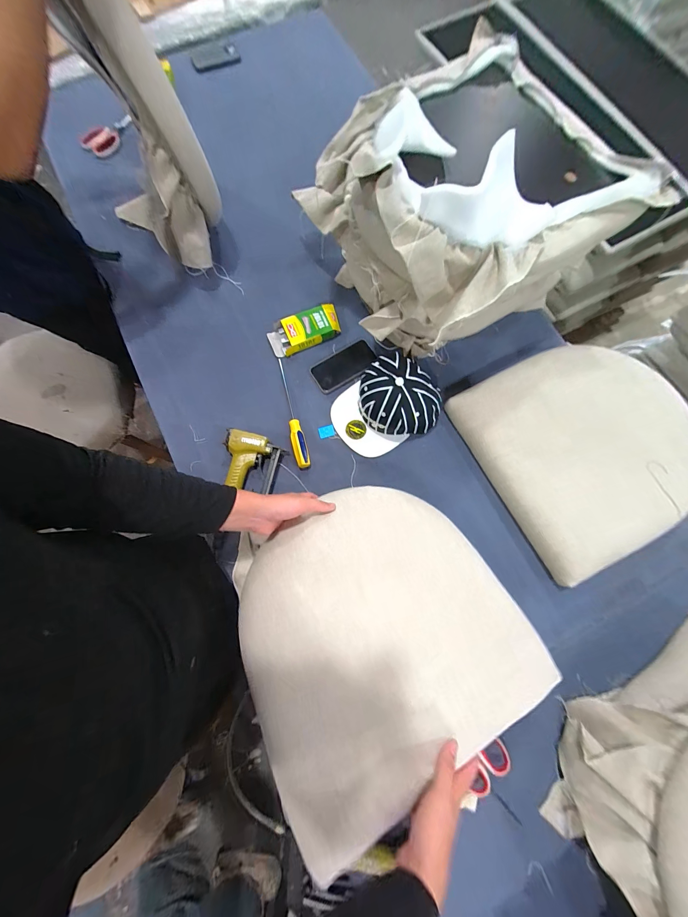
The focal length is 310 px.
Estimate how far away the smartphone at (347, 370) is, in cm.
74.9
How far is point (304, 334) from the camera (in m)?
0.738
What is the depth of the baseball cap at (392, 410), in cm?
67.8
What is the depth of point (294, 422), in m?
0.710
